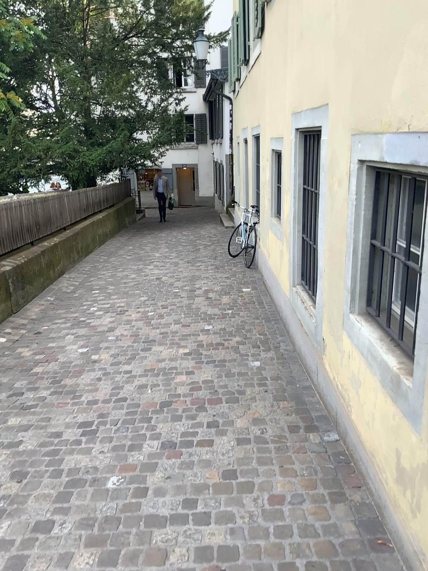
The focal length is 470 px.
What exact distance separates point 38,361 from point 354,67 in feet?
11.1

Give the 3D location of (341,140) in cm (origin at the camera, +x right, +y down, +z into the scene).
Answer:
(67, -73, 249)

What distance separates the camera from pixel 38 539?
6.65ft

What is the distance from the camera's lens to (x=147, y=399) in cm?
328

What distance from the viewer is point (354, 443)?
7.97 ft

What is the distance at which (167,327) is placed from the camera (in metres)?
4.76

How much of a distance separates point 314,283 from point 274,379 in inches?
31.2

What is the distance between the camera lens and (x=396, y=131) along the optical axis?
1.73 metres

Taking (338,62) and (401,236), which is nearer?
(401,236)

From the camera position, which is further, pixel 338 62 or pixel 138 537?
pixel 338 62

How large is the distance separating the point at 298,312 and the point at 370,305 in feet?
5.44

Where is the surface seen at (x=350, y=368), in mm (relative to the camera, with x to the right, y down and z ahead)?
(725, 470, 2508)

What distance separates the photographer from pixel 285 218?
4.39 m

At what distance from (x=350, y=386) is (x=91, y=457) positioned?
4.83ft

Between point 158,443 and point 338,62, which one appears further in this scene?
point 158,443

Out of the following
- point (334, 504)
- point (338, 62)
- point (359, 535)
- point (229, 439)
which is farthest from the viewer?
point (229, 439)

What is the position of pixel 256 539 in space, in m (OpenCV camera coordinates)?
(0.18, 1.08, 1.97)

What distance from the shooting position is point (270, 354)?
4020 mm

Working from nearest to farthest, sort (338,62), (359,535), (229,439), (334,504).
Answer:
(359,535)
(334,504)
(338,62)
(229,439)

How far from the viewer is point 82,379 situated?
3.68 m

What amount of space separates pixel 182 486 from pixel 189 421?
625mm

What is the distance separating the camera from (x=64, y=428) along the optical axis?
2973mm

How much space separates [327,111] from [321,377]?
66.5 inches
